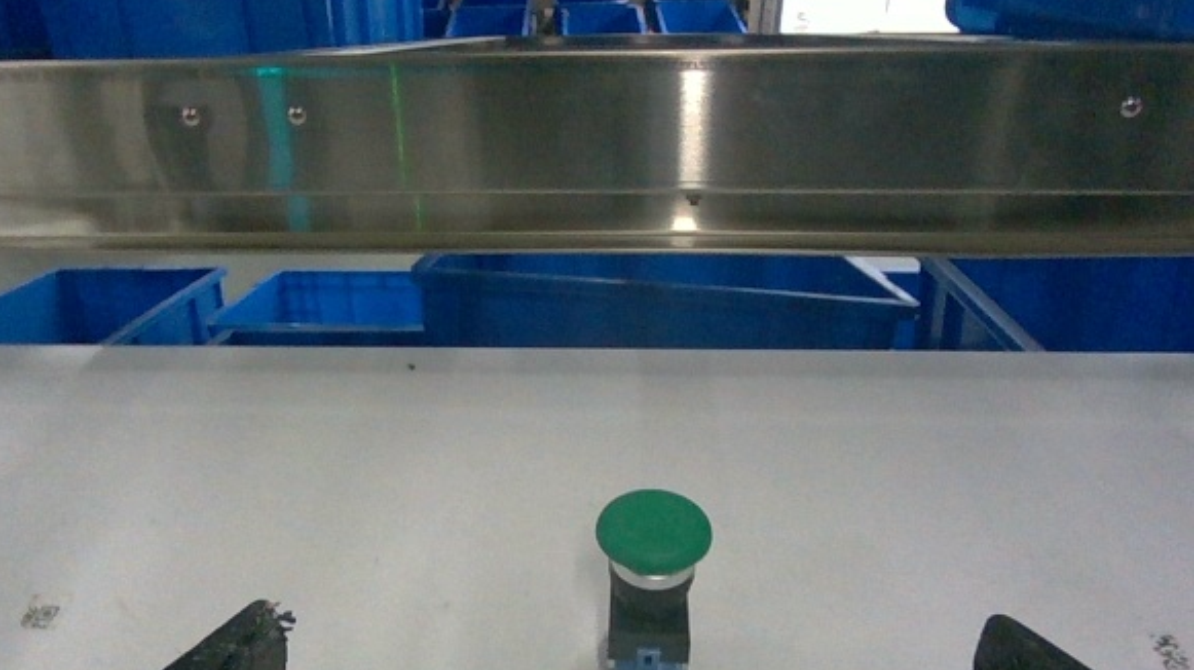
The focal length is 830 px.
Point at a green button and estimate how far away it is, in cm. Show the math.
Pixel: (652, 533)
Edges: (597, 532), (712, 532)
Apparent size = 712 − 597 = 115 px
True size ≈ 3.9 cm
Distance from the camera = focal length × true size ÷ apparent size = 830 × 3.9 ÷ 115 = 28.1 cm
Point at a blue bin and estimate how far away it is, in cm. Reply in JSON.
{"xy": [483, 301], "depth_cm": 78.5}
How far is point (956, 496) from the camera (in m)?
0.396
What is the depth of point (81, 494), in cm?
41.7
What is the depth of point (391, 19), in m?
1.064
